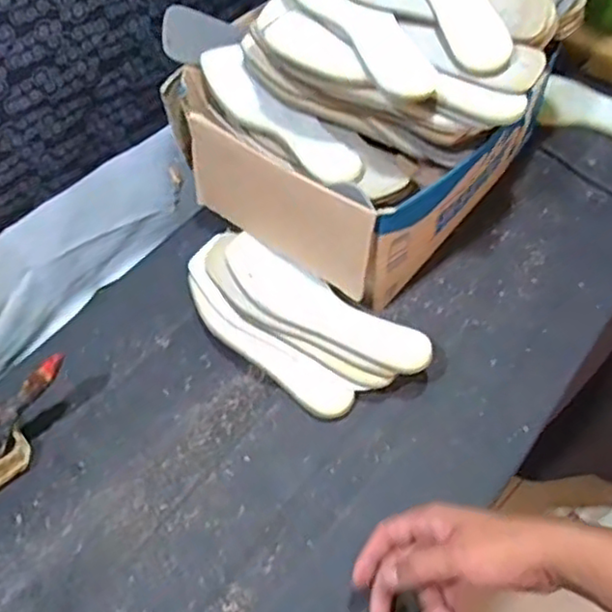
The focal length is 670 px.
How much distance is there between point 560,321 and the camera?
0.730m

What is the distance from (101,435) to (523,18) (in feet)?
1.908

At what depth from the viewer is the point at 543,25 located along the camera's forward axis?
0.622 m

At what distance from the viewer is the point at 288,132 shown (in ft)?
2.359

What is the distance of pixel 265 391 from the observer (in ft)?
2.358

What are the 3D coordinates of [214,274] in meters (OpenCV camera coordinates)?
(-0.099, -0.034, 0.719)

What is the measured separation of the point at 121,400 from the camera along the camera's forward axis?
706 millimetres

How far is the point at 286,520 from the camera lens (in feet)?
2.046

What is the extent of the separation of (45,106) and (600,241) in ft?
2.260

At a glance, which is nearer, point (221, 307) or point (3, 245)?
point (221, 307)

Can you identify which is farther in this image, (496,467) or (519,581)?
(496,467)

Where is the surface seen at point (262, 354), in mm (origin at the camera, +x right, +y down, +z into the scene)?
(-46, 51, 699)

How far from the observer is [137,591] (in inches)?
23.63

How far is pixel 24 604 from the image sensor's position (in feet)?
2.027

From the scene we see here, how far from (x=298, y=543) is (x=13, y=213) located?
572 mm

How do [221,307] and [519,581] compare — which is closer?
[519,581]

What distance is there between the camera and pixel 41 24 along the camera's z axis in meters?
0.744

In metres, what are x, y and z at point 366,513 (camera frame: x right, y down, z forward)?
(0.056, 0.192, 0.627)

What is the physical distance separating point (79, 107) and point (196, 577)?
586mm

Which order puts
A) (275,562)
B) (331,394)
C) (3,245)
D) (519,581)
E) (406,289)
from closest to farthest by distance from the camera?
(519,581)
(275,562)
(331,394)
(406,289)
(3,245)

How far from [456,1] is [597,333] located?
36.9 centimetres

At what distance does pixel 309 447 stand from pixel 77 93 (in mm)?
529

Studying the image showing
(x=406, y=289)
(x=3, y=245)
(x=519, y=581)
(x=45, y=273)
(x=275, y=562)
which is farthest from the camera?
(x=45, y=273)
